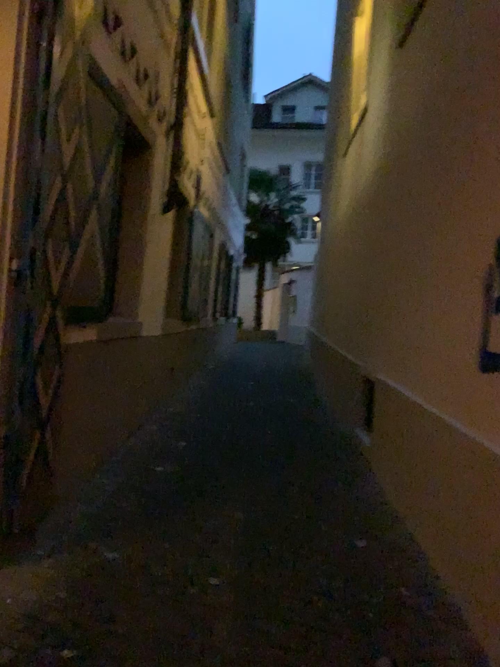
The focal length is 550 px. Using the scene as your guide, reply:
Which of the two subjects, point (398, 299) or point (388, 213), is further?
point (388, 213)

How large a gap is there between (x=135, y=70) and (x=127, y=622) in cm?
360

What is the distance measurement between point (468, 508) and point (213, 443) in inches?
113

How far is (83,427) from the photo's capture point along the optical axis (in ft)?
11.7

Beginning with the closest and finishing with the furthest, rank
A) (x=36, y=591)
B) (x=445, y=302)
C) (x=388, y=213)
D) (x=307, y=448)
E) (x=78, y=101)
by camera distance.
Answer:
(x=36, y=591)
(x=78, y=101)
(x=445, y=302)
(x=388, y=213)
(x=307, y=448)

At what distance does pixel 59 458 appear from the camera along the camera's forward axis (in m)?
3.17

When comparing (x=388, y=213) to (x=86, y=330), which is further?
(x=388, y=213)

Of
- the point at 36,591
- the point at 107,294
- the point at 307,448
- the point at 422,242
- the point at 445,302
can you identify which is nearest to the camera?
the point at 36,591

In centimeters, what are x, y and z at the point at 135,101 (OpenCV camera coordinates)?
(-86, -169, 416)

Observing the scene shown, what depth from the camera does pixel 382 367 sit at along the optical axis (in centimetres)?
441

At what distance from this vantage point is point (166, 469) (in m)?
4.16

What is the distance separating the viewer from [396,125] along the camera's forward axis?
15.0ft

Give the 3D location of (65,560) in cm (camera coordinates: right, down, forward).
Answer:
(-90, 114, 269)

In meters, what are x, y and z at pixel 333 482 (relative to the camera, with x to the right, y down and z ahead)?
(0.62, 1.15, 4.06)

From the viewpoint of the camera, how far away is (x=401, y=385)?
3783 mm

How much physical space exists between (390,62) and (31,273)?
398 cm

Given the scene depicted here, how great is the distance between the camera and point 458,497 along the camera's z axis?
2.52 m

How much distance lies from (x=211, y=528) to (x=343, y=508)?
0.90 meters

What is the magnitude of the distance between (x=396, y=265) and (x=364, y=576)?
2.35 metres

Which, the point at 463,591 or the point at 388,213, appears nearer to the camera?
the point at 463,591

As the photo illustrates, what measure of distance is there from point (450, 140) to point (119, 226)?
261 cm

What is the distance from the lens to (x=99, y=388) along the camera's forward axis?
385 centimetres

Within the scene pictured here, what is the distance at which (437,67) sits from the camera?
3.46 m
